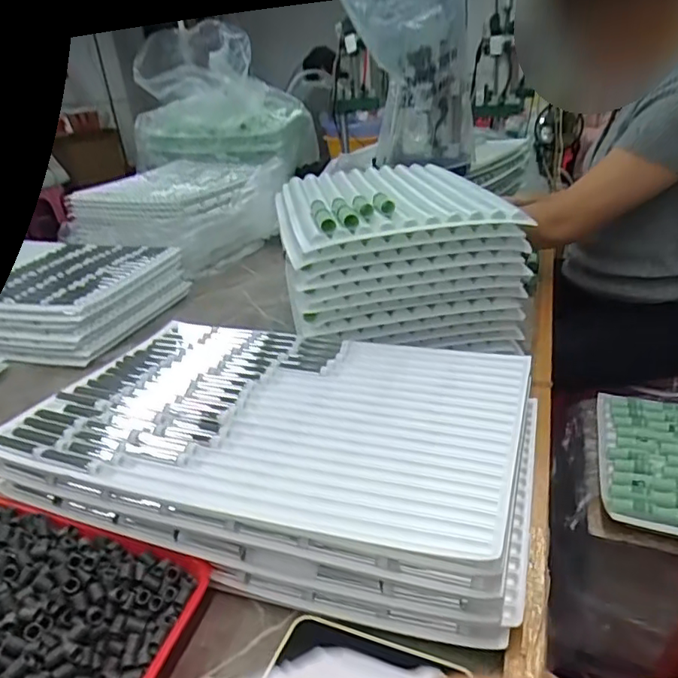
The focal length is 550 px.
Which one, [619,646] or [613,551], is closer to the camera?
[613,551]

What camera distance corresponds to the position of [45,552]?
1.556ft

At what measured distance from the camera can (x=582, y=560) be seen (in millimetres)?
806

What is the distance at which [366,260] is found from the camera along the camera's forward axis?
0.703 m

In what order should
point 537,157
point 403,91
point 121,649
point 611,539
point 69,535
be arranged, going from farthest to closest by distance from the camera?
point 537,157 > point 403,91 > point 611,539 > point 69,535 > point 121,649

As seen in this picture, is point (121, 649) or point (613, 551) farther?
point (613, 551)

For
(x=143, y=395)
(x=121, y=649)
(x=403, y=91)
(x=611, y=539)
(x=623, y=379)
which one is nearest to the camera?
(x=121, y=649)

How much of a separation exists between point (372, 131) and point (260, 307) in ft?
3.690

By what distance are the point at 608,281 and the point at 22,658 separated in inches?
41.81

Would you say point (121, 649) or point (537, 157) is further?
point (537, 157)

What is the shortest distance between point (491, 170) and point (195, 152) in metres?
0.881

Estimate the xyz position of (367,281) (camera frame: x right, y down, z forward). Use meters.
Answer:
(0.038, -0.075, 0.718)

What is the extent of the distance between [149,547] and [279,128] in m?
1.386

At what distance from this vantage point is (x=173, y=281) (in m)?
1.152

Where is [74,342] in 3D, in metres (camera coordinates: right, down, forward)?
(-0.432, 0.006, 0.911)

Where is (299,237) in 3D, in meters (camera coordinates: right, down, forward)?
(-0.050, -0.131, 0.710)

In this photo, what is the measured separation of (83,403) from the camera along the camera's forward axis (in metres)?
0.597

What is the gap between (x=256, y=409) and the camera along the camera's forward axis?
58.2 centimetres

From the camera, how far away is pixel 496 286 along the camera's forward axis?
741 mm

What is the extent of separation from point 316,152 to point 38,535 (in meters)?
1.614

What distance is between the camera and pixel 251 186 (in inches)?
54.08

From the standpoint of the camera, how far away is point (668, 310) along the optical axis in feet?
3.423

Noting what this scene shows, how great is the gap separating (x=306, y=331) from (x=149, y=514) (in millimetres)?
319
